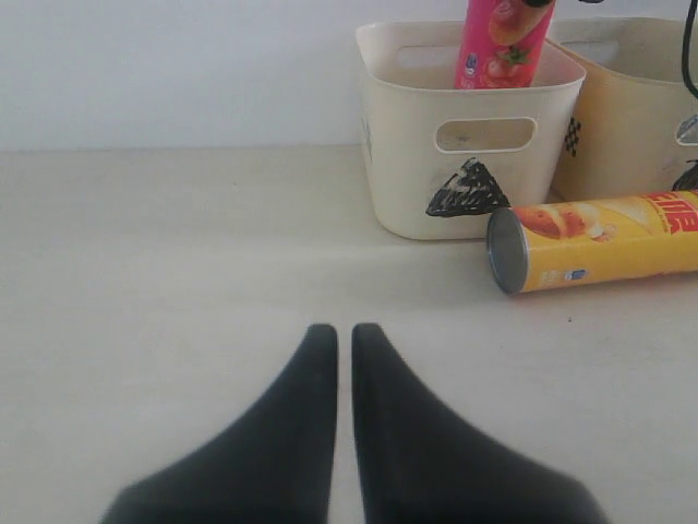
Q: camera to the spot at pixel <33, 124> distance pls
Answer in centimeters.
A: 63.4
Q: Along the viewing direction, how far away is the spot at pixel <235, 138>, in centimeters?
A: 65.9
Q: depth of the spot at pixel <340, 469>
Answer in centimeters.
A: 28.7
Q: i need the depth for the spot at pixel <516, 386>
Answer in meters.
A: 0.340
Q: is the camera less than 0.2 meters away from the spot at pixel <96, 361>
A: No.
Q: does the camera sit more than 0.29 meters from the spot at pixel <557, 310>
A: Yes.
